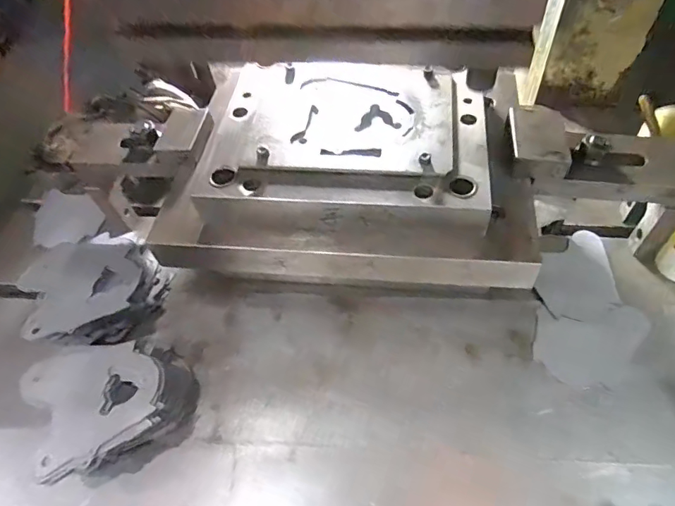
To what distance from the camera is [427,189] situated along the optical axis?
0.48 metres

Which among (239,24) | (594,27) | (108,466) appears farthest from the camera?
(594,27)

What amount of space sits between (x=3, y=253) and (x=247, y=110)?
1.686ft

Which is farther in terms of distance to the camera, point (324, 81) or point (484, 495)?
point (324, 81)

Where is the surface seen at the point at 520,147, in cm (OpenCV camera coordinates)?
(21.4, -12.3, 52.5)

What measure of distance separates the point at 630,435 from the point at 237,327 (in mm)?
497

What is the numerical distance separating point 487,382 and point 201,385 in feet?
1.16

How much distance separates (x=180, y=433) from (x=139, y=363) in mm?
94

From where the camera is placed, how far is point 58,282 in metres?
0.63

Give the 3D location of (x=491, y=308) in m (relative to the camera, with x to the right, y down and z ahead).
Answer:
(0.209, 0.075, 0.610)

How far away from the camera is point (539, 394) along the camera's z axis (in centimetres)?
54.7

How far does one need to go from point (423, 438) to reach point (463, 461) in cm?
5.0

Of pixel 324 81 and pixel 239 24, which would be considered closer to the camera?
pixel 239 24

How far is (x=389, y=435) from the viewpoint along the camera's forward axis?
0.55 metres

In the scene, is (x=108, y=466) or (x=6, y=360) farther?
(x=6, y=360)

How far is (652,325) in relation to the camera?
0.56 m

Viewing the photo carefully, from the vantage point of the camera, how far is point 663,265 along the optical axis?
599mm

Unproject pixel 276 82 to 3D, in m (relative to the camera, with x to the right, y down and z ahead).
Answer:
(-0.078, -0.222, 0.612)

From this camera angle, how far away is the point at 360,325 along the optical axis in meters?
0.62

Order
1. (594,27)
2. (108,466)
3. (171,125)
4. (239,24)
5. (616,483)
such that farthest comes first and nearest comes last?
(594,27), (171,125), (108,466), (616,483), (239,24)

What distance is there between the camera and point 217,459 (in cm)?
53.4

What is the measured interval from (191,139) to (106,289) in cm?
22.0

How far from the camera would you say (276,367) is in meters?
0.60
